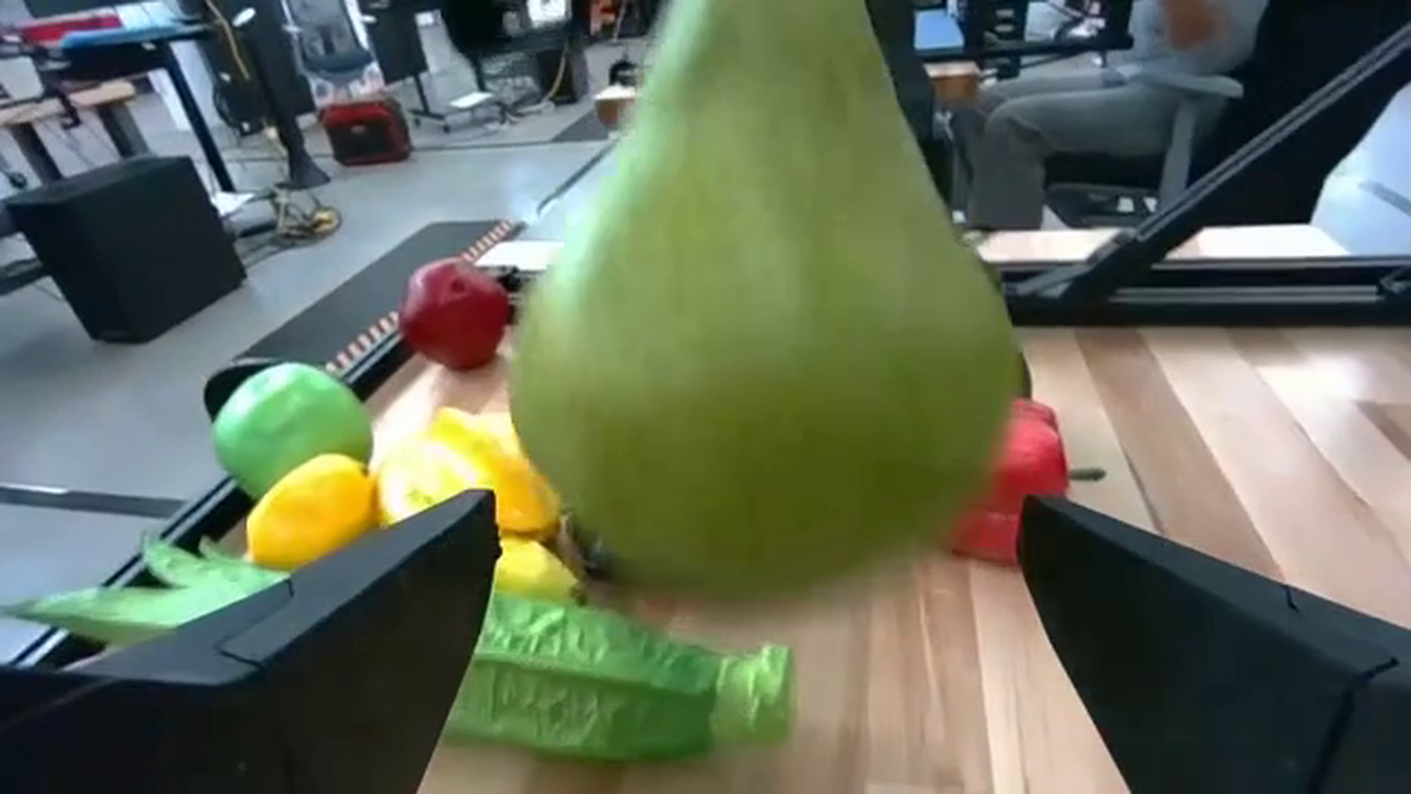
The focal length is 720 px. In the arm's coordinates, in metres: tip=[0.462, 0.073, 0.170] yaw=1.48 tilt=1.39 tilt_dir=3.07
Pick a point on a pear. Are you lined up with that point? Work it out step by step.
Pear: pixel (766, 373)
Where the gripper would land if lowered straight down: (775, 527)
Gap right in the picture ~ 0.000 m
Gap up in the picture ~ -0.002 m
Picture right, in the arm's axes = (cos(yaw), sin(yaw)) = (cos(1.48), sin(1.48)) = (0.091, 0.996)
Picture up, in the arm's axes = (-sin(yaw), cos(yaw)) = (-0.996, 0.091)
Move = gap right * picture right + gap up * picture up = 0.000 * (0.091, 0.996) + (-0.002) * (-0.996, 0.091) = (0.002, 0.000) m
New position = tip + move = (0.462, 0.073) + (0.002, 0.000) = (0.464, 0.073) m
Length of the move = sqrt(0.002**2 + 0.000**2) = 0.002 m
Lined up (within 0.02 m)? 0.002 < 0.02, so yes
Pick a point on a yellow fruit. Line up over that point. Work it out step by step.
Yellow fruit: pixel (316, 510)
Where the gripper would land if lowered straight down: (775, 527)
Gap right in the picture ~ -0.221 m
Gap up in the picture ~ 0.191 m
Picture right, in the arm's axes = (cos(yaw), sin(yaw)) = (cos(1.48), sin(1.48)) = (0.091, 0.996)
Picture up, in the arm's axes = (-sin(yaw), cos(yaw)) = (-0.996, 0.091)
Move = gap right * picture right + gap up * picture up = -0.221 * (0.091, 0.996) + 0.191 * (-0.996, 0.091) = (-0.210, -0.203) m
New position = tip + move = (0.462, 0.073) + (-0.210, -0.203) = (0.252, -0.130) m
Length of the move = sqrt((-0.210)**2 + (-0.203)**2) = 0.292 m
Lined up before moving (within 0.02 m)? 0.292 >= 0.02, so no
